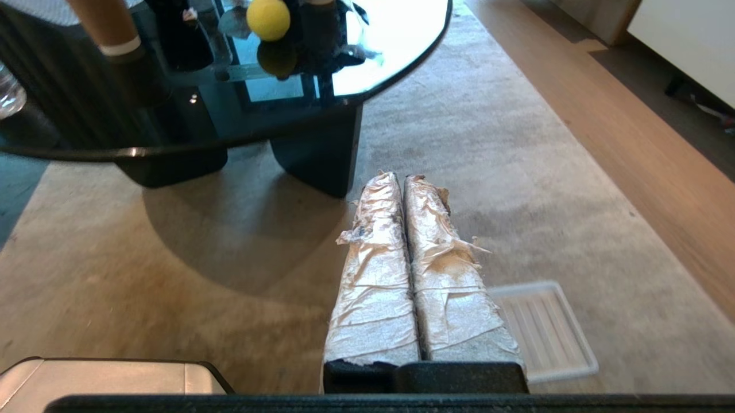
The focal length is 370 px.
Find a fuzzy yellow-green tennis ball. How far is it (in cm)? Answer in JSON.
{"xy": [269, 18], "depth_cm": 55.7}
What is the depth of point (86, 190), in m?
0.983
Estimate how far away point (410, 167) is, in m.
1.018
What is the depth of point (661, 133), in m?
1.107
